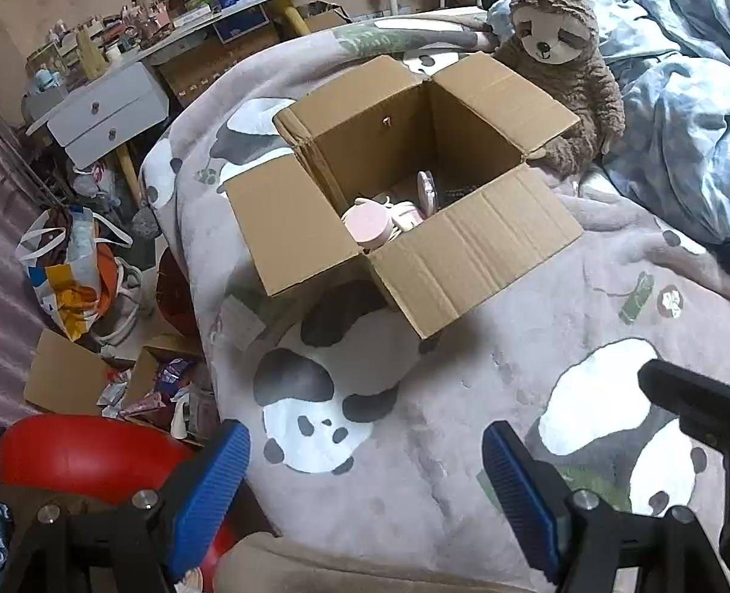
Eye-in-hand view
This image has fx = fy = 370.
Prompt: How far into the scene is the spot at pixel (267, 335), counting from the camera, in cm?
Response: 42.4 cm

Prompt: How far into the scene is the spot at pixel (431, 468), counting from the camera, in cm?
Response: 35.7 cm

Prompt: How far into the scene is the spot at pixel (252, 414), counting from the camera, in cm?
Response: 39.4 cm

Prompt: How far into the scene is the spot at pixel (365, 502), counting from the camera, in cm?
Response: 35.2 cm

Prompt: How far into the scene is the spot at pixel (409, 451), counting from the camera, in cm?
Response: 37.3 cm

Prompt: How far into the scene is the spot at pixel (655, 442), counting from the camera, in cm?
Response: 31.3 cm

